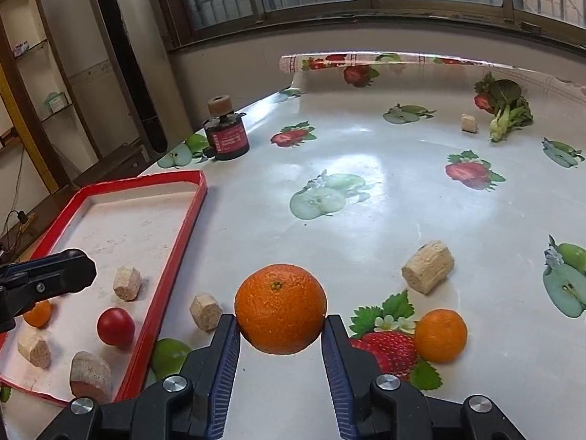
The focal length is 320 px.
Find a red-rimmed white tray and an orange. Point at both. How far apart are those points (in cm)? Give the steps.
Red-rimmed white tray: at (140, 220), depth: about 36.6 cm
Orange: at (280, 301), depth: about 11.0 cm
Gap across the image: about 17.8 cm
Depth gap = 36.6 - 11.0 = 25.6 cm
Total distance = sqrt(gap across the image^2 + depth gap^2) = sqrt(17.8^2 + 25.6^2) = 31.2 cm
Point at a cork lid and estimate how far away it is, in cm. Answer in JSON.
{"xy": [220, 105], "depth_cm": 40.7}
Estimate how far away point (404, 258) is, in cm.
25.2
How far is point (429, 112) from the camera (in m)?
0.459
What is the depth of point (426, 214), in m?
0.283
